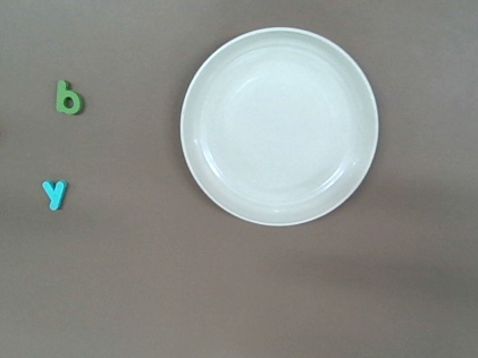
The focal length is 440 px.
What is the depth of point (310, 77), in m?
0.442
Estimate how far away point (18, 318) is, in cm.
53.5
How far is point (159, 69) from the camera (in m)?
0.446
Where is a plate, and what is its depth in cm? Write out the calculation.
Location: (281, 114)
Opposite edges: (279, 27), (279, 224)
Size in pixels = 224 - 27 = 197 px
True size ~ 19.8 cm
Depth = focal length * true size / size in pixels = 440 * 19.8 / 197 = 44.2 cm
